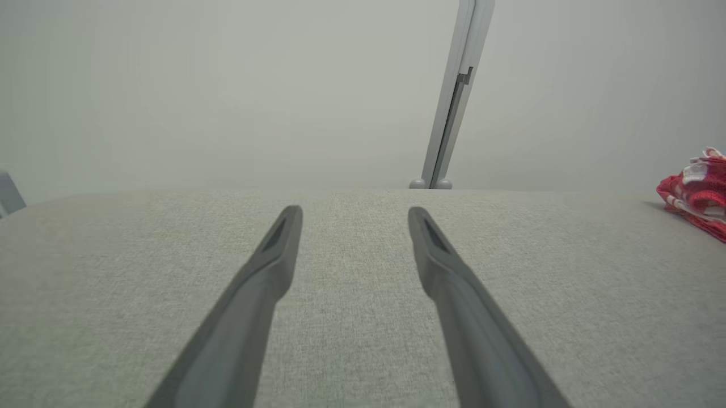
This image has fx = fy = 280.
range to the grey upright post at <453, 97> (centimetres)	62.1
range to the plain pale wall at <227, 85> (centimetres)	54.4
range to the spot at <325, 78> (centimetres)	55.6
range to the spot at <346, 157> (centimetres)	64.4
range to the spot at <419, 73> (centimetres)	57.3
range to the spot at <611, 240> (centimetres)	29.5
